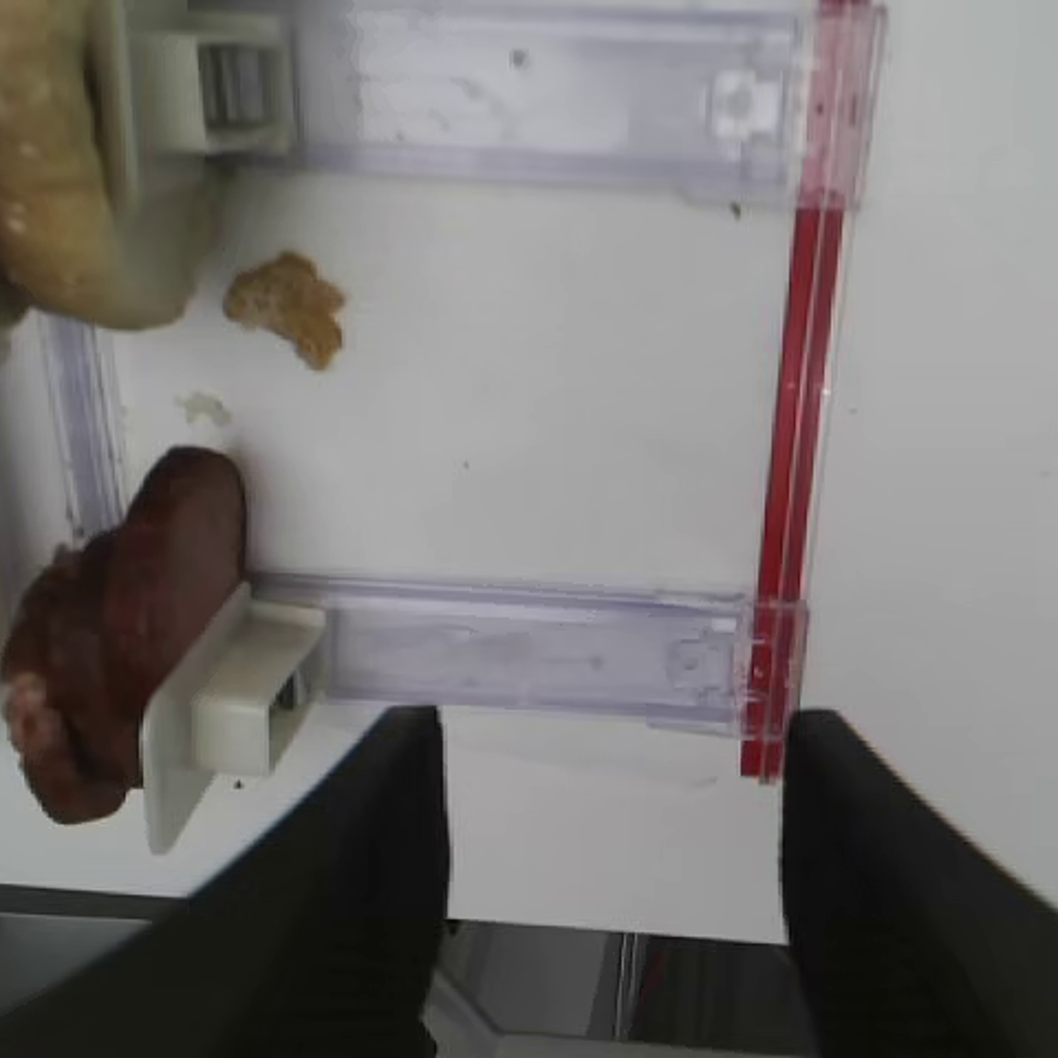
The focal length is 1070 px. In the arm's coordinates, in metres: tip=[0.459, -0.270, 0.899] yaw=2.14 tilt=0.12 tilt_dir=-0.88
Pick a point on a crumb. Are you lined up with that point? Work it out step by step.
Crumb: at (285, 298)
Going straight down, the gripper lands at: (684, 416)
Error right in the picture ≈ -0.087 m
Error up in the picture ≈ 0.025 m
Picture right, in the arm's axes = (cos(yaw), sin(yaw)) = (cos(2.14), sin(2.14)) = (-0.539, 0.842)
Picture up, in the arm's axes = (-sin(yaw), cos(yaw)) = (-0.842, -0.539)
Move = error right × picture right + error up × picture up = -0.087 × (-0.539, 0.842) + 0.025 × (-0.842, -0.539) = (0.026, -0.087) m
Goal = tip + move = (0.459, -0.270) + (0.026, -0.087) = (0.485, -0.357) m
Distance to move = √(0.026² + (-0.087)²) = 0.091 m
Lined up (within 0.02 m)? 0.091 ≥ 0.02, so no
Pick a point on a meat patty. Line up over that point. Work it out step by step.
Meat patty: at (113, 616)
Going straight down, the gripper lands at: (684, 416)
Error right in the picture ≈ -0.106 m
Error up in the picture ≈ -0.027 m
Picture right, in the arm's axes = (cos(yaw), sin(yaw)) = (cos(2.14), sin(2.14)) = (-0.539, 0.842)
Picture up, in the arm's axes = (-sin(yaw), cos(yaw)) = (-0.842, -0.539)
Move = error right × picture right + error up × picture up = -0.106 × (-0.539, 0.842) + (-0.027) × (-0.842, -0.539) = (0.080, -0.075) m
Goal = tip + move = (0.459, -0.270) + (0.080, -0.075) = (0.539, -0.345) m
Distance to move = √(0.080² + (-0.075)²) = 0.110 m
Lined up before the move (within 0.02 m)? 0.110 ≥ 0.02, so no
